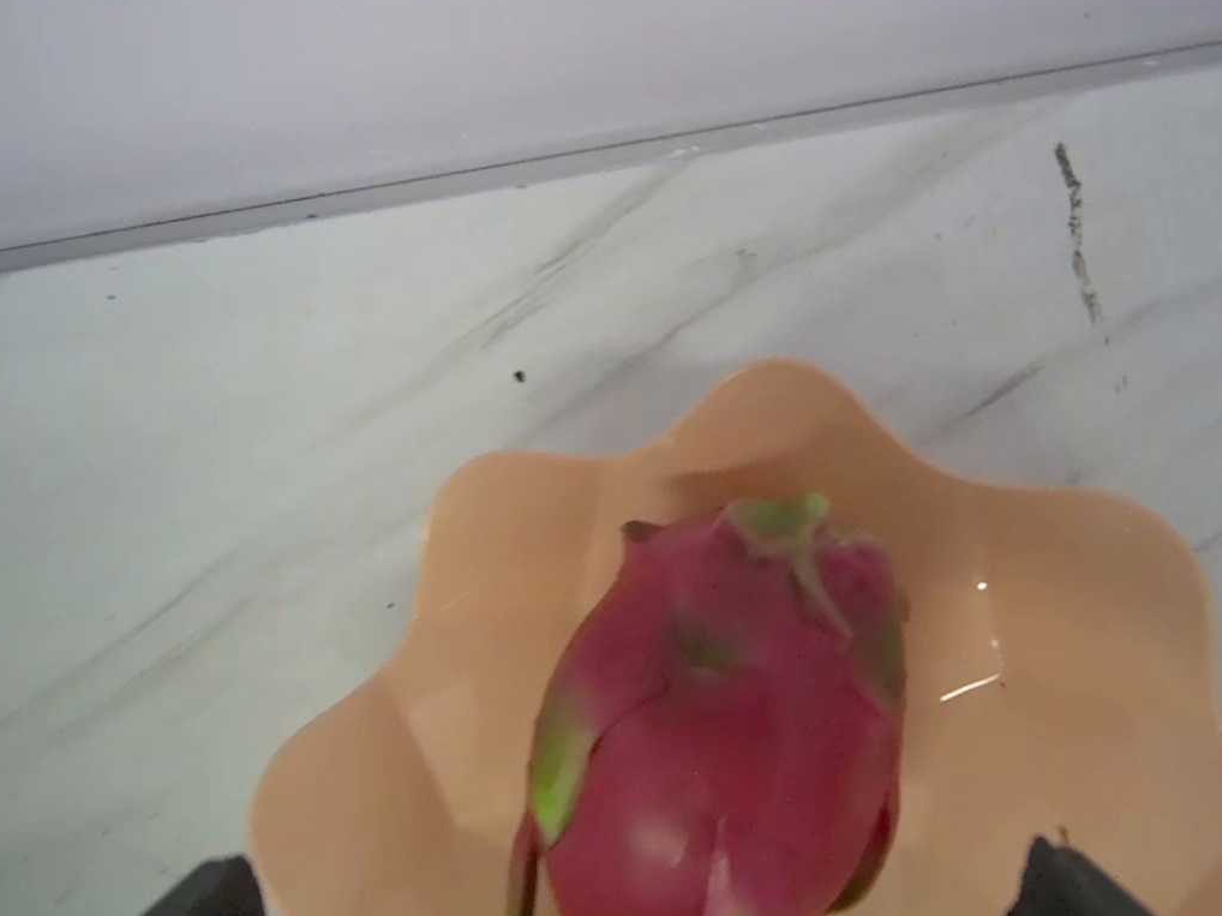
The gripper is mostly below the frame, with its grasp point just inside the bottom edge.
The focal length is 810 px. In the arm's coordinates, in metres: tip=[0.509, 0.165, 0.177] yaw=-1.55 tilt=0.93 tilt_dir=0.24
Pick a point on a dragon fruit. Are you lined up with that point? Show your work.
Dragon fruit: at (710, 814)
Spot straight below the gripper: (739, 885)
Error right in the picture ≈ -0.006 m
Error up in the picture ≈ 0.013 m
Picture right, in the arm's axes = (cos(yaw), sin(yaw)) = (cos(-1.55), sin(-1.55)) = (0.021, -1.000)
Picture up, in the arm's axes = (-sin(yaw), cos(yaw)) = (1.000, 0.021)
Move = error right × picture right + error up × picture up = -0.006 × (0.021, -1.000) + 0.013 × (1.000, 0.021) = (0.013, 0.006) m
New position = tip + move = (0.509, 0.165) + (0.013, 0.006) = (0.522, 0.171) m
Length of the move = √(0.013² + 0.006²) = 0.014 m
Lined up (within 0.02 m)? 0.014 < 0.02, so yes
